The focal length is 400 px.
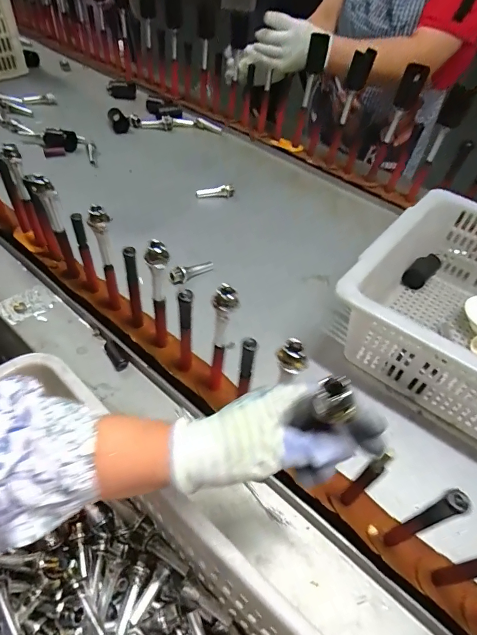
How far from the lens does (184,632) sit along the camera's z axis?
0.446 metres

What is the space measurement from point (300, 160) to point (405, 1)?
0.442 metres

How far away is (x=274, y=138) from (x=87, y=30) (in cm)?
102.5

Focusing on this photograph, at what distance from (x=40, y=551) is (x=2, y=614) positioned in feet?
0.212

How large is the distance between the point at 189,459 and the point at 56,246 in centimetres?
52.5

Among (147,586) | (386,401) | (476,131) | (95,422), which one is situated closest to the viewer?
(95,422)

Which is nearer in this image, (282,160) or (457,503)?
(457,503)

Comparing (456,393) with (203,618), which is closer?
(203,618)

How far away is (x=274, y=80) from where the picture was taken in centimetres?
109.5

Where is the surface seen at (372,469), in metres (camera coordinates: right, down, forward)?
(0.125, 0.145, 0.378)

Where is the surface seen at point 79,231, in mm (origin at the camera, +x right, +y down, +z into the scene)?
(-225, -119, 562)

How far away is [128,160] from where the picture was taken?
1002 mm

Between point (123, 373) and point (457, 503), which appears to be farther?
point (123, 373)

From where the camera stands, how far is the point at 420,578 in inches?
16.01

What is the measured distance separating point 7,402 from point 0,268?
1.641ft

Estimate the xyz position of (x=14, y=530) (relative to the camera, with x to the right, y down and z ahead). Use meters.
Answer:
(-0.154, 0.146, 0.259)

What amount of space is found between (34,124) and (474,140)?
44.75 inches

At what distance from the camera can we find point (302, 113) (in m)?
1.065

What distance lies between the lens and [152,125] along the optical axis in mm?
1158

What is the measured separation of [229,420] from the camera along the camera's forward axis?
0.278 m

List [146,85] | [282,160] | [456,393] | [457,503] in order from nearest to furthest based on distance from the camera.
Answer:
[457,503], [456,393], [282,160], [146,85]

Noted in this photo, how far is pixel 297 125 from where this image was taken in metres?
1.072

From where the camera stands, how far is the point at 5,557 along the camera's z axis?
427 mm
